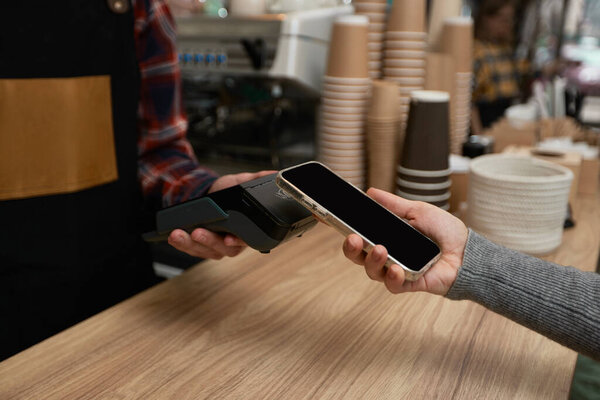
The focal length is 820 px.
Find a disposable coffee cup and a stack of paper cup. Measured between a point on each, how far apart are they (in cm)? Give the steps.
Disposable coffee cup: at (427, 131), depth ≈ 113.6 cm
Stack of paper cup: at (346, 101), depth ≈ 121.2 cm
Offset across the image ≈ 12.0 cm
Depth offset = 121.2 − 113.6 = 7.6 cm
Straight-line distance = √(offset across the image² + depth offset²) = √(12.0² + 7.6²) = 14.2 cm
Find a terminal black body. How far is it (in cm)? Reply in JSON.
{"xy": [239, 214], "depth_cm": 86.6}
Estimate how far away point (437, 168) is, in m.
1.142
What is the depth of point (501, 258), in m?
0.848
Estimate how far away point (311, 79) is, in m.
1.362
